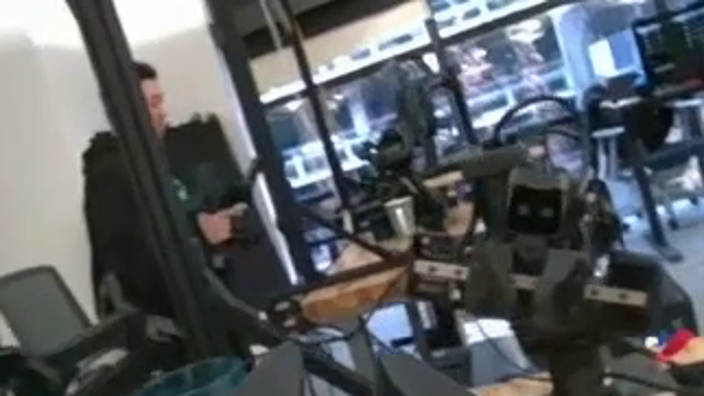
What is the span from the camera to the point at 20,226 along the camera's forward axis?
4248 millimetres

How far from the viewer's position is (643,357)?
2.345 ft

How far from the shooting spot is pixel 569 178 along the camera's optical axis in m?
0.562

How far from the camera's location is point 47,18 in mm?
4303

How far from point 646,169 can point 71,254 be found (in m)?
3.428

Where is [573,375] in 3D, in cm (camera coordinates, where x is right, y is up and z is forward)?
(21.3, -17.3, 70.0)

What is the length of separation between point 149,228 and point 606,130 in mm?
3955

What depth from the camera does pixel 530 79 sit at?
446.7cm

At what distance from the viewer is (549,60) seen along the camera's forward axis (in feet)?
14.597

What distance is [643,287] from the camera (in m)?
0.541

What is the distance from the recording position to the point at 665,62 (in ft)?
13.589

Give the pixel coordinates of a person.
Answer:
[116,224]

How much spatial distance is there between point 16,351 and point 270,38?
3.481 m

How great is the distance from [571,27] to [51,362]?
4.147 meters

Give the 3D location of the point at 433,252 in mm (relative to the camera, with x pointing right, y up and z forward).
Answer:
(64, -45, 582)

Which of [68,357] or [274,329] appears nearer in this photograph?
[274,329]

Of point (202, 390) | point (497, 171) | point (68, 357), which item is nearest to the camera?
point (202, 390)

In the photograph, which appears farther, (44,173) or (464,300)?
(44,173)
